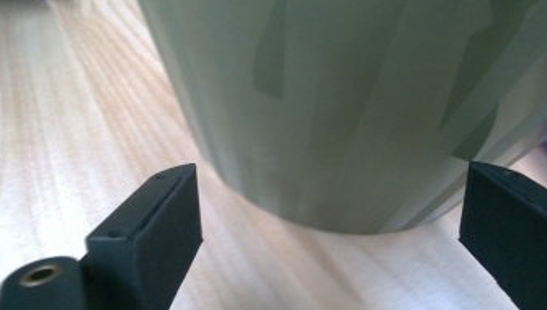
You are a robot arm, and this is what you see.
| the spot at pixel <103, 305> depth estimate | 6.6 cm |
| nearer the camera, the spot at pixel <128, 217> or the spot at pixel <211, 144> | the spot at pixel <128, 217> |
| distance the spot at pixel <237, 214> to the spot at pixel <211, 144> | 3.4 cm |
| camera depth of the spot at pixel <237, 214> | 14.8 cm |
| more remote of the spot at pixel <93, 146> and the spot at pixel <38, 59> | the spot at pixel <38, 59> |
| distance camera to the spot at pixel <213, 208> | 14.9 cm |
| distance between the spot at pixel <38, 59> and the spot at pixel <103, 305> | 17.8 cm |
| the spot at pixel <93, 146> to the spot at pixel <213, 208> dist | 6.3 cm |
